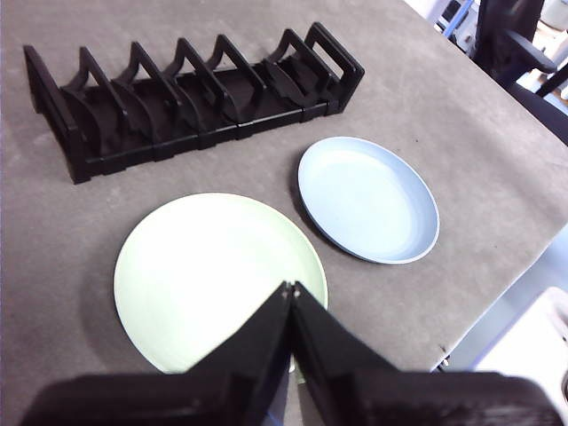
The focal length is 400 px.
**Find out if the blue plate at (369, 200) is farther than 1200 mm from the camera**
no

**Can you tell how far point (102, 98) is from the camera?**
464 mm

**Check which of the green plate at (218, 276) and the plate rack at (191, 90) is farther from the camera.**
the plate rack

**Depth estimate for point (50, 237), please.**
373 mm

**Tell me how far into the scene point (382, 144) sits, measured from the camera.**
629 mm

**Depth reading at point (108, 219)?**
402 mm

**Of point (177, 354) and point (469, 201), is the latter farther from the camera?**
yes

